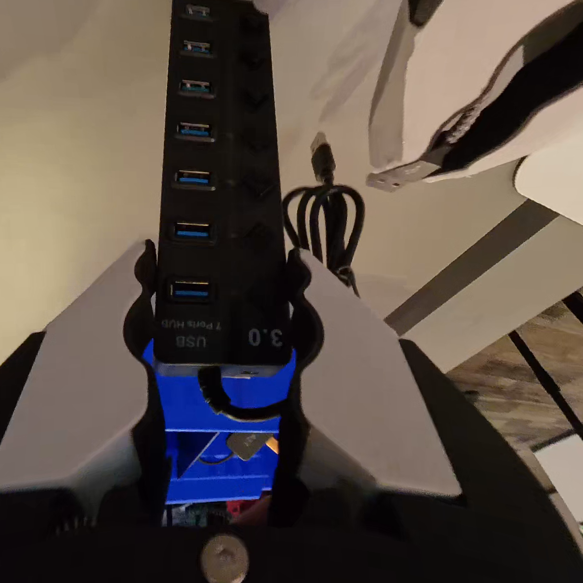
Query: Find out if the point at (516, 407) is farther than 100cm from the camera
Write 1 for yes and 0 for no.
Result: 1
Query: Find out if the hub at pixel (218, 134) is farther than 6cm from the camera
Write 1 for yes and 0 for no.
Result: 1
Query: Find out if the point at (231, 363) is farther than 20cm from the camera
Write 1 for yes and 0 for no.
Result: 0
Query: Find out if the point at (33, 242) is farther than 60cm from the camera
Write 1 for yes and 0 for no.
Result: 0
